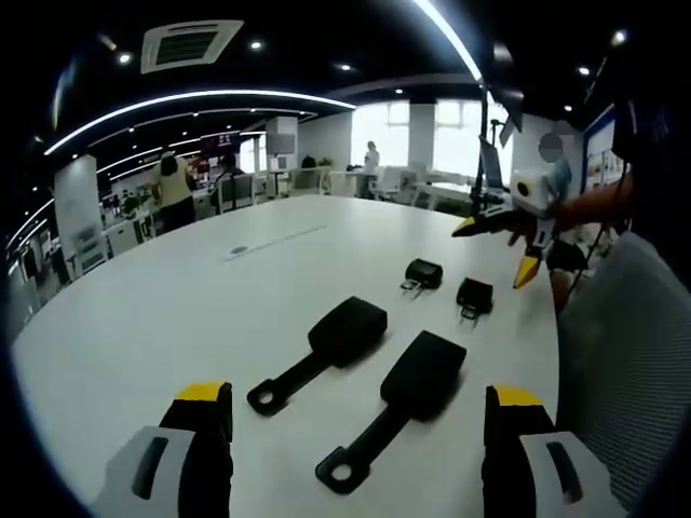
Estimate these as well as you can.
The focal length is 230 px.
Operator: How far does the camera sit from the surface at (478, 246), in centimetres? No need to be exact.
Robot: 49 cm
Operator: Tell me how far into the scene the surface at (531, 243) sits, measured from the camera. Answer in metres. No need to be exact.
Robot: 0.25 m
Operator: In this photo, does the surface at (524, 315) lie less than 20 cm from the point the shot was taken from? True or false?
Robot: false
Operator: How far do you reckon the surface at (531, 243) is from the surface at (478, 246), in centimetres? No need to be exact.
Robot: 24 cm
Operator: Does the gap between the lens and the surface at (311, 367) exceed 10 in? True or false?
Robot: false
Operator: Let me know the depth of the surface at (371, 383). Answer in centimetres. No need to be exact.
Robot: 19 cm
